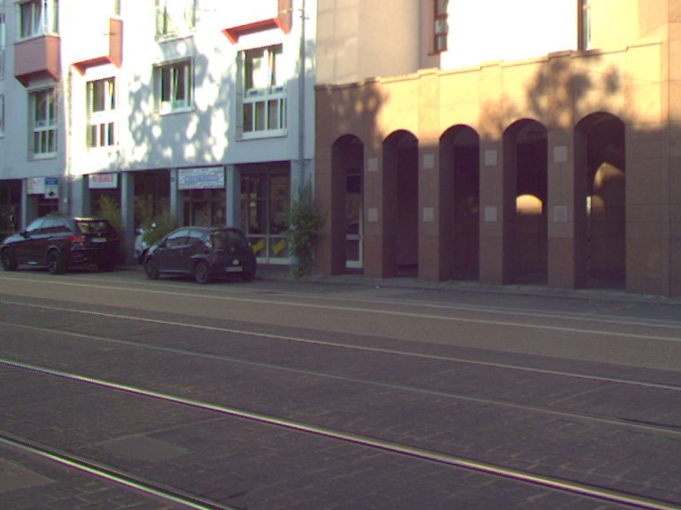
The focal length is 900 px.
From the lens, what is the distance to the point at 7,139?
35976mm

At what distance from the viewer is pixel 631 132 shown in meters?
17.2

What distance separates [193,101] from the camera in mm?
27523

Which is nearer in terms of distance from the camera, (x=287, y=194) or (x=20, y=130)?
(x=287, y=194)

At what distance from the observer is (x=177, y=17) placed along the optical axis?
28244mm

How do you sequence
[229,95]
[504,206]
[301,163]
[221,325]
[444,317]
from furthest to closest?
[229,95] > [301,163] > [504,206] > [444,317] > [221,325]

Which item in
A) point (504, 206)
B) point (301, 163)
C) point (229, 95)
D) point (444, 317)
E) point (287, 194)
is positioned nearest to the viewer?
point (444, 317)

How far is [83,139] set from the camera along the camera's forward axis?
3195 centimetres

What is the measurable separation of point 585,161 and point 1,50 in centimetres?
2622

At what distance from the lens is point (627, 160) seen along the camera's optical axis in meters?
20.3

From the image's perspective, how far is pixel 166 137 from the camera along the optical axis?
28423mm

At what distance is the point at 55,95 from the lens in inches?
1305

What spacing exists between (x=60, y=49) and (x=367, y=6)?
13.5 m

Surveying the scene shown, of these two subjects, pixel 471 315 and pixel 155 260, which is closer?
pixel 471 315

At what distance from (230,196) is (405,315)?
14042 mm

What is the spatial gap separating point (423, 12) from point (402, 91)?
601 centimetres

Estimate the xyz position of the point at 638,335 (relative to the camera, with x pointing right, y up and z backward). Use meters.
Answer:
(3.54, -0.94, -10.54)

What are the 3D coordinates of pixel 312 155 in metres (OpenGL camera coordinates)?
(-0.72, 2.59, -23.82)

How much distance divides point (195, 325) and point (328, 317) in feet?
5.98

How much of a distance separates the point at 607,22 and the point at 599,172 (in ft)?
11.0

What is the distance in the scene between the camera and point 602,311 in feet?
46.2

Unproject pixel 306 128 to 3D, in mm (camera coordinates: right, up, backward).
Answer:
(-883, 3304, -23886)

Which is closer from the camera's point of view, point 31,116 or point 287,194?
point 287,194
